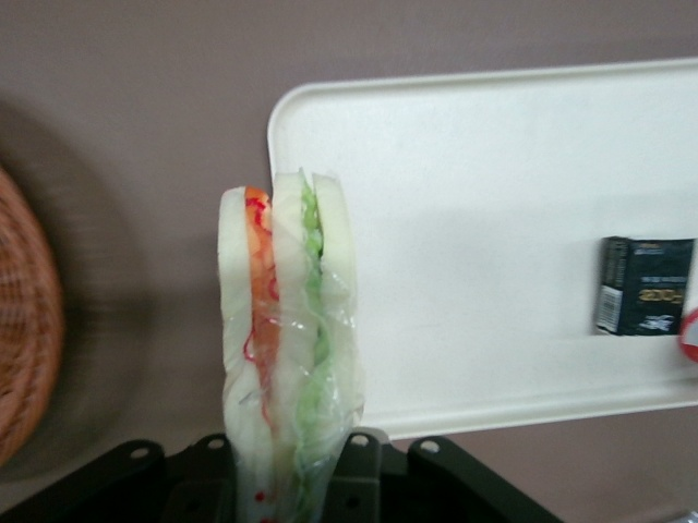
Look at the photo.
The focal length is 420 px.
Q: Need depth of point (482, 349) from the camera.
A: Around 33.1 centimetres.
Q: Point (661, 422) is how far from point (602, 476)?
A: Around 6.7 centimetres.
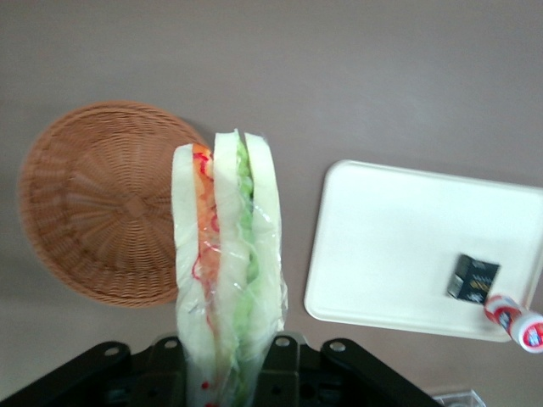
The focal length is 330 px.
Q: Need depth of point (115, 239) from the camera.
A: Around 50.7 centimetres.
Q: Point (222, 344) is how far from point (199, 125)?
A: Around 42.9 centimetres.
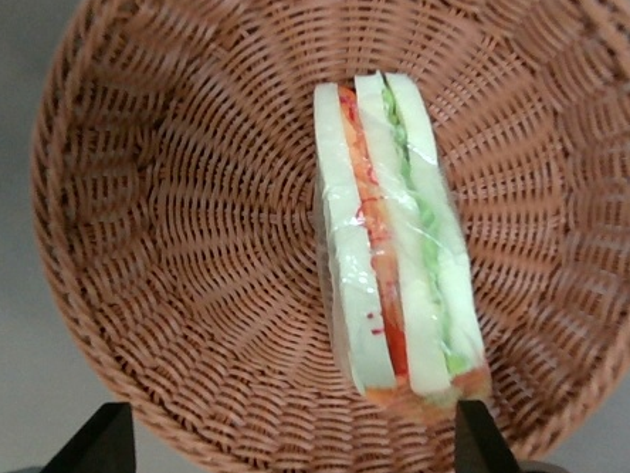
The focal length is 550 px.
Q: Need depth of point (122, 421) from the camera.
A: Around 14.5 centimetres.
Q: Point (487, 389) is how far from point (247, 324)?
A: Around 15.3 centimetres.
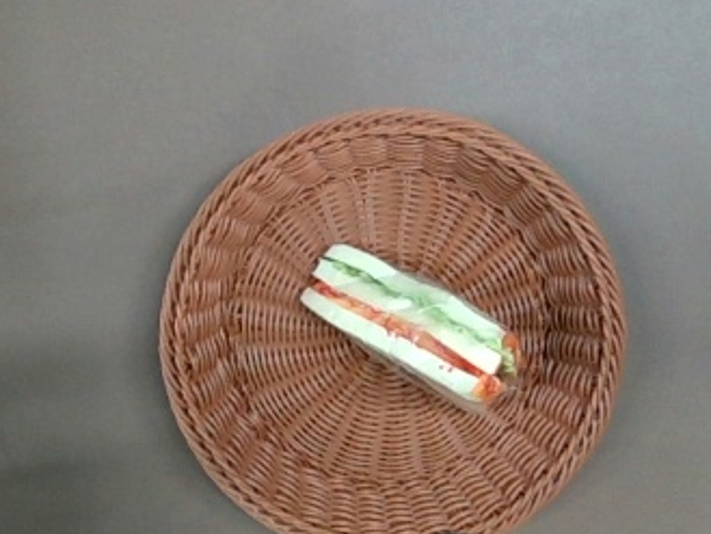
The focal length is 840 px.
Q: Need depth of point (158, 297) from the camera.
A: Around 58.2 centimetres.
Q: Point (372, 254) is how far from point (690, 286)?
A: Around 22.1 centimetres.
